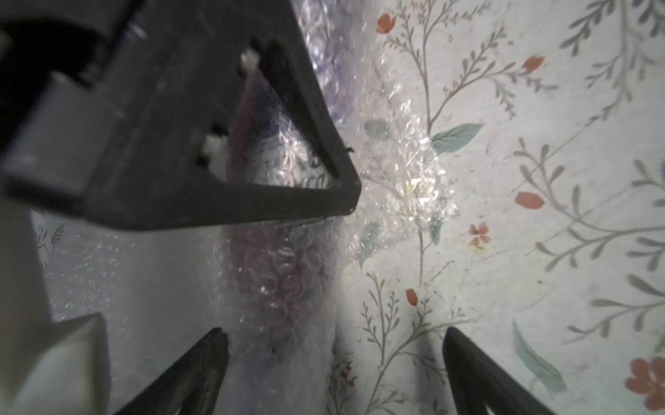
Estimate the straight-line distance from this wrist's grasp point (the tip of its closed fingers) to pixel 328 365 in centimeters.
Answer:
5.5

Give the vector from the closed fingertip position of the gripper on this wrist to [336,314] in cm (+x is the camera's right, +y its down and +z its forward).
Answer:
(0.2, 0.9, 4.2)

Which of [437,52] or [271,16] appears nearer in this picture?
[271,16]

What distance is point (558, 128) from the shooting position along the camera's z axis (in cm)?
10.7

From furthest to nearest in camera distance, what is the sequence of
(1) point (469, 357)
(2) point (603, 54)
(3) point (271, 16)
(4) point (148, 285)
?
1. (4) point (148, 285)
2. (2) point (603, 54)
3. (1) point (469, 357)
4. (3) point (271, 16)

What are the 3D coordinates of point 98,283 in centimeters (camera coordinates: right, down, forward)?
(-21.4, 6.5, 21.2)

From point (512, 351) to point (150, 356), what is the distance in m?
0.247

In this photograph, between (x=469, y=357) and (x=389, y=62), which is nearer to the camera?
(x=469, y=357)

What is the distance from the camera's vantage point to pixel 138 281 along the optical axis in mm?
194

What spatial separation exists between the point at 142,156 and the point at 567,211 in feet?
0.501

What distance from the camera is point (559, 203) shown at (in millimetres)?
105

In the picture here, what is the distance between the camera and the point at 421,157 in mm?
125

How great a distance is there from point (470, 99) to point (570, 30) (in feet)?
0.156

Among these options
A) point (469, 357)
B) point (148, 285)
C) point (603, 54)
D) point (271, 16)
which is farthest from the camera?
point (148, 285)

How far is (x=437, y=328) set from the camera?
0.119 meters

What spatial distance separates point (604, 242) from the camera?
0.326 ft

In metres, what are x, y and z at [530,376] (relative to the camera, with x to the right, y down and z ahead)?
(0.090, 0.072, 0.106)

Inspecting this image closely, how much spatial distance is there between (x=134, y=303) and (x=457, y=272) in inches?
9.70

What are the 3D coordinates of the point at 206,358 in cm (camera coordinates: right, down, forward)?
(-4.4, 4.9, 8.1)

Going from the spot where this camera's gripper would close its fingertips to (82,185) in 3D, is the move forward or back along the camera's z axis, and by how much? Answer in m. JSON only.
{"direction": "back", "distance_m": 0.058}

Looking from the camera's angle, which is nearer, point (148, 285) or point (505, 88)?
point (505, 88)

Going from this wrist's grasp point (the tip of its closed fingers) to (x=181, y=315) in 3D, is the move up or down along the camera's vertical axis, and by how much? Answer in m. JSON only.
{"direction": "down", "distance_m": 0.027}

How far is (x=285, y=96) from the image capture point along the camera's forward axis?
2.79 inches

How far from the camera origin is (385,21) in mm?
135

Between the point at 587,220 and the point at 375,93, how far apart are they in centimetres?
11.5

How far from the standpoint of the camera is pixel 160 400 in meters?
0.061

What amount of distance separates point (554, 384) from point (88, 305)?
0.344 meters
